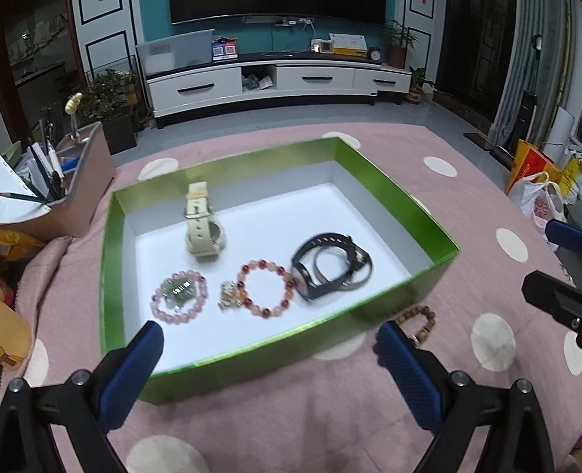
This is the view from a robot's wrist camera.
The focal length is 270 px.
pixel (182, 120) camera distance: 158.3cm
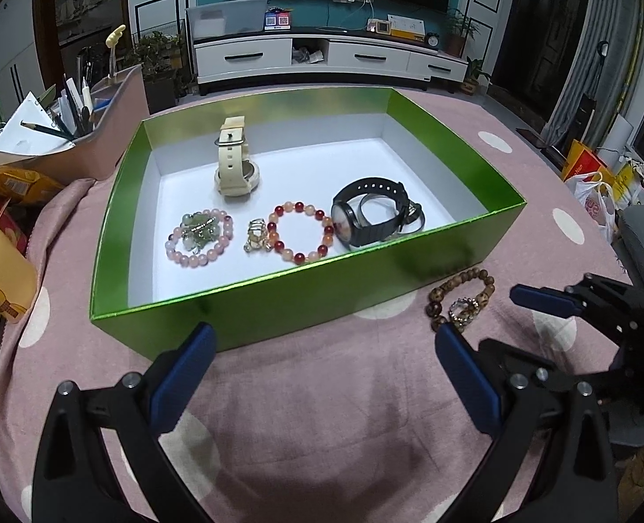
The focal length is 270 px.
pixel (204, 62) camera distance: 118.5cm
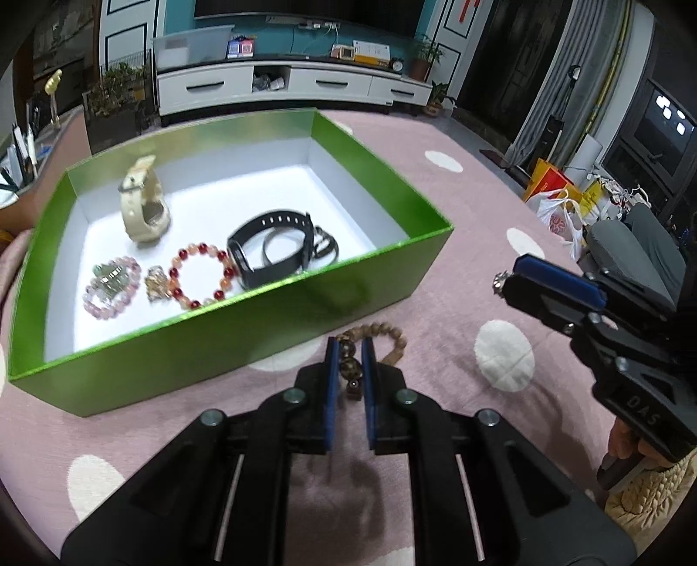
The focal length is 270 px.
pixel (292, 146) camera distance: 26.7cm
